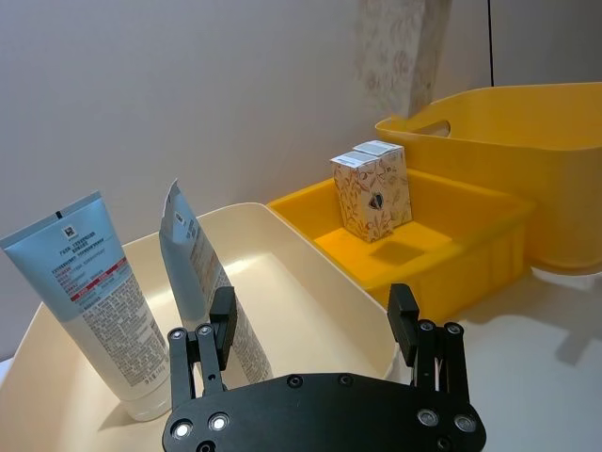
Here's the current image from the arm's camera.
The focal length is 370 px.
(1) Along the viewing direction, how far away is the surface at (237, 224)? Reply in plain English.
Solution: In camera coordinates, the surface at (237, 224) has a depth of 47.5cm.
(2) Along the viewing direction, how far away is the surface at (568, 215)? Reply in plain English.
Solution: In camera coordinates, the surface at (568, 215) has a depth of 29.5cm.
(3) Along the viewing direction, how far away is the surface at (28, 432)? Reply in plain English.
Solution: In camera coordinates, the surface at (28, 432) has a depth of 25.7cm.
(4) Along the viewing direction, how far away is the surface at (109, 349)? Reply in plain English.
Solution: In camera coordinates, the surface at (109, 349) has a depth of 26.0cm.
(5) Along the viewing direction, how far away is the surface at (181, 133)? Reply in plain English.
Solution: In camera coordinates, the surface at (181, 133) has a depth of 42.9cm.
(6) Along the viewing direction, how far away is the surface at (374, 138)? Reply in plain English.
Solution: In camera coordinates, the surface at (374, 138) has a depth of 52.2cm.
